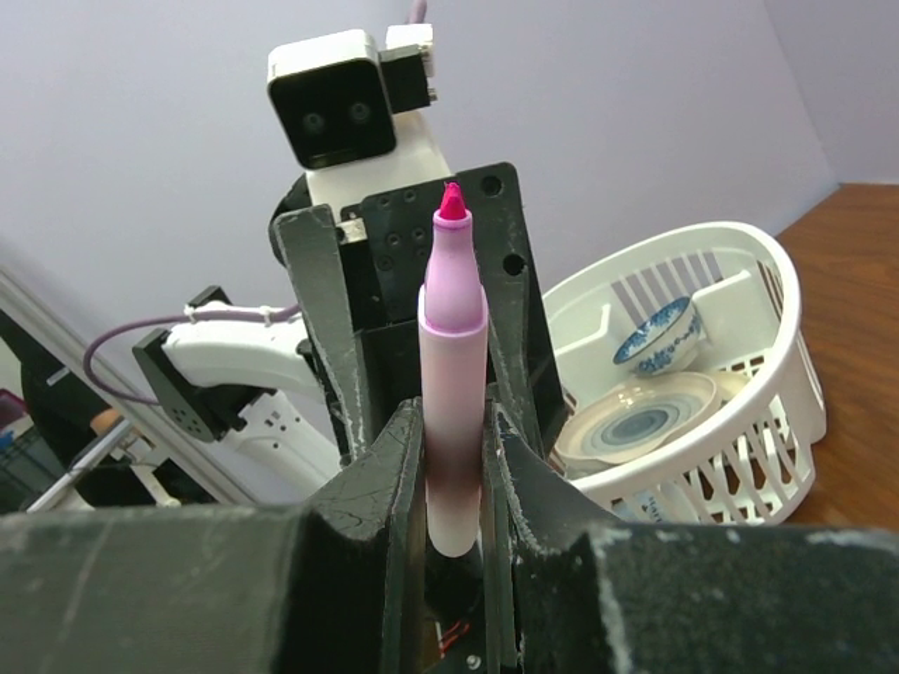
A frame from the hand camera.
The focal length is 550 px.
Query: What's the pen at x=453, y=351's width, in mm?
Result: 14
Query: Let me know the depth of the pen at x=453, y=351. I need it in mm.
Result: 111
